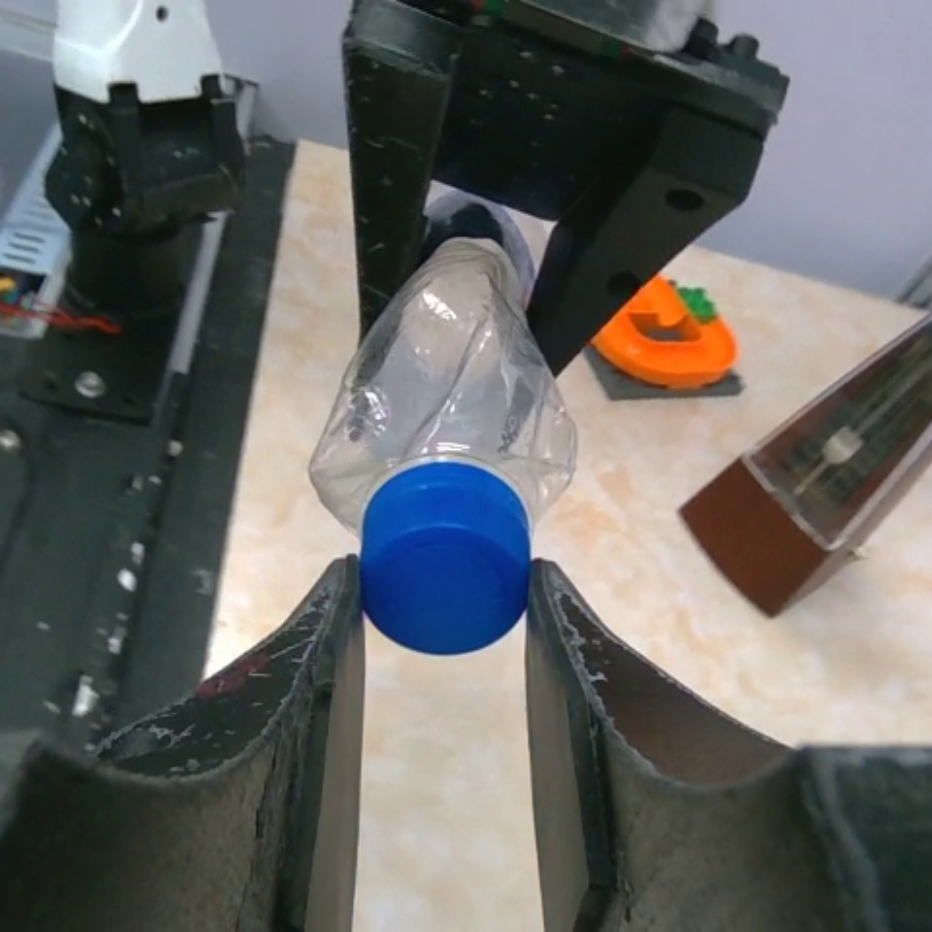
**Question:** Along the camera axes (x right, y down, z forward), how far is the brown metronome from the camera in each direction? Give signed values in centimetres.
**Answer:** 19.4, 1.9, 50.3

**Question:** Suppose the camera sits at the origin with axes x right, y down, z forward. Where, in centimetres, is the orange toy?
**Answer:** 15.1, -10.4, 66.6

**Question:** Give the labelled bottle's coordinates in the camera frame, in centimetres, with axes x right, y down, z forward.
**Answer:** -0.6, -0.1, 15.6

